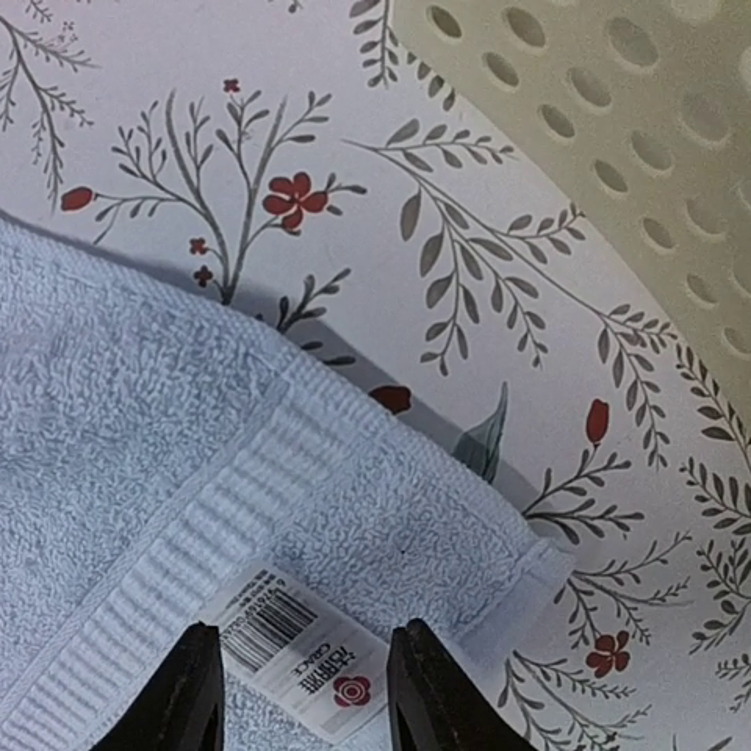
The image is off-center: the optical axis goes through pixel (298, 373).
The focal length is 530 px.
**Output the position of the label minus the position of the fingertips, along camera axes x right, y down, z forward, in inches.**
-0.1, 0.3, 0.6

